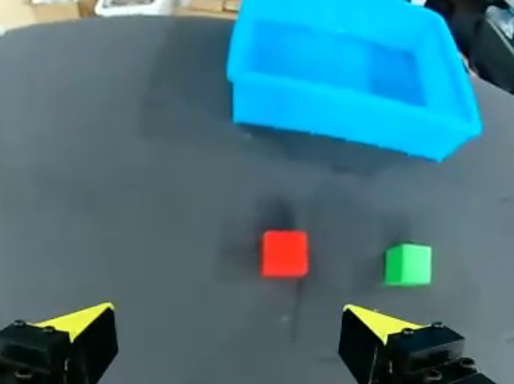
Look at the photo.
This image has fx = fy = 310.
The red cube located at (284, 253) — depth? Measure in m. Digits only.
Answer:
0.214
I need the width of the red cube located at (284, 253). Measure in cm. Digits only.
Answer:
3.4
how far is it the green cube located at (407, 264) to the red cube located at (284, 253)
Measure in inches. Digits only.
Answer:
4.0
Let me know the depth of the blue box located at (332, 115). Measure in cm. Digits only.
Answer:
24.3
